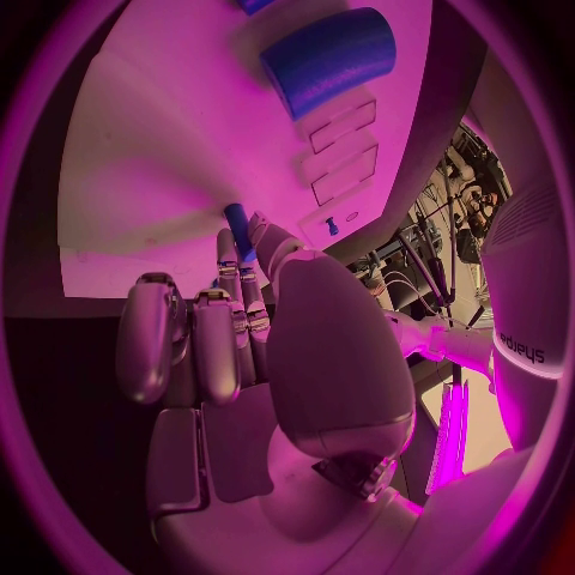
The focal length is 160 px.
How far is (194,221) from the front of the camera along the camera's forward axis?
12.4cm

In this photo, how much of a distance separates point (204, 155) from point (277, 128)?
0.050 m

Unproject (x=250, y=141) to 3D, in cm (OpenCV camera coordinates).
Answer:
(-2.2, -7.7, 9.1)

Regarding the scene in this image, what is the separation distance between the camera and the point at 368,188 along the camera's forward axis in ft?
0.628

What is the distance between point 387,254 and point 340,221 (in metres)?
1.287

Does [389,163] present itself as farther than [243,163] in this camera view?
Yes

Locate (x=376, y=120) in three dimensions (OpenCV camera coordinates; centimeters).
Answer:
(8.1, -11.6, 10.0)

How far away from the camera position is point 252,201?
140 millimetres

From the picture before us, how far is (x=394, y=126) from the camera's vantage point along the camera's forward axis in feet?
0.356

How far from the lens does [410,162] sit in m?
0.171

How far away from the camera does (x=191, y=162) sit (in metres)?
0.082

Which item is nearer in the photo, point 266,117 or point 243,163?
point 266,117

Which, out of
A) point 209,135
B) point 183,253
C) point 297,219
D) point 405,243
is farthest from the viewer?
point 405,243

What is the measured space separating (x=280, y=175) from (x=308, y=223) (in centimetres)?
9.3

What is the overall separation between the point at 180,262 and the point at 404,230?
0.794m

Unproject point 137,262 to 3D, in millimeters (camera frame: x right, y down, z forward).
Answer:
(-164, -21, 138)

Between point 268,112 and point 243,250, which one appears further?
point 243,250

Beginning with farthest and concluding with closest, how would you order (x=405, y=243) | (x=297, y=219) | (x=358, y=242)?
(x=405, y=243), (x=358, y=242), (x=297, y=219)

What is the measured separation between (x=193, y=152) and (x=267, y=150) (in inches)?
2.05

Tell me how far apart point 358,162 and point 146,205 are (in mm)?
173

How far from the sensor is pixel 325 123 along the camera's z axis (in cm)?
9.0

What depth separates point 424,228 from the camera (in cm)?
56.9

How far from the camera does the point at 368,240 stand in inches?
17.74
